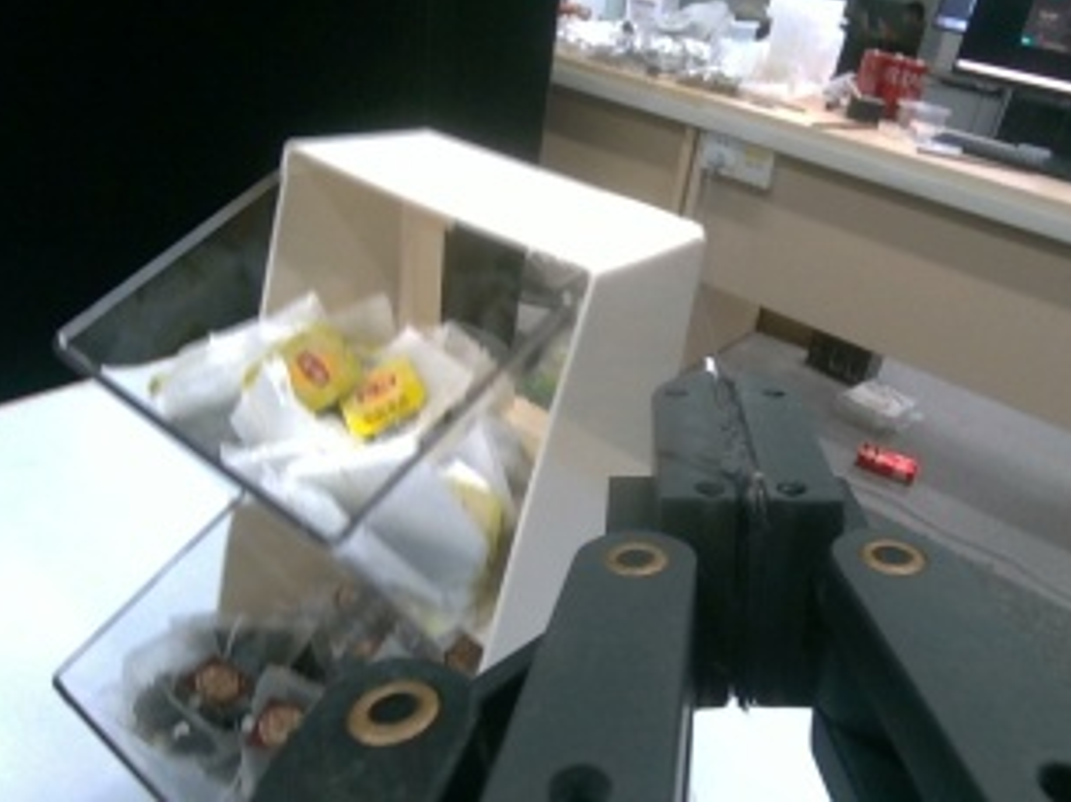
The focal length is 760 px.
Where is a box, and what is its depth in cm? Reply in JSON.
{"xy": [414, 232], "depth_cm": 31.8}
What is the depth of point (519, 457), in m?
0.241
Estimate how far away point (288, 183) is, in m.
0.266
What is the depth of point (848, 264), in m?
1.573
